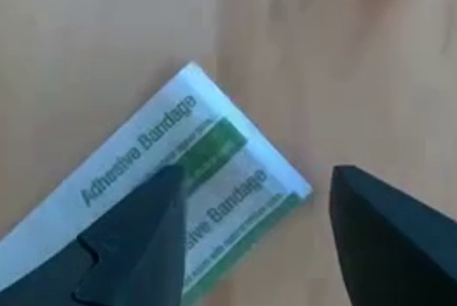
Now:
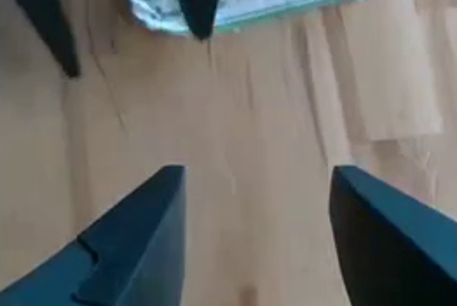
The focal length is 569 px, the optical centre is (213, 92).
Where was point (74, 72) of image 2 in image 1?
moved
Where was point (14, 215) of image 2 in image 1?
hidden
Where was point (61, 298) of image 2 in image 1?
on the gripper
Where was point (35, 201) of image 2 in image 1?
hidden
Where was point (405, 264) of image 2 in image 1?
on the gripper
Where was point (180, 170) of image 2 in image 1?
on the gripper
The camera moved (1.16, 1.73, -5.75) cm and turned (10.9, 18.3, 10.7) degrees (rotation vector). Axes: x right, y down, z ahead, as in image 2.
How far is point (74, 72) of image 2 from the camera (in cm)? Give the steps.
Match in image 1: it moved, so can't triangulate
Depth by eye ≈ 16.1 cm
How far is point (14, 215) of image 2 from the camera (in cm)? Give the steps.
Match in image 1: hidden, so can't triangulate
Depth by eye ≈ 15.0 cm
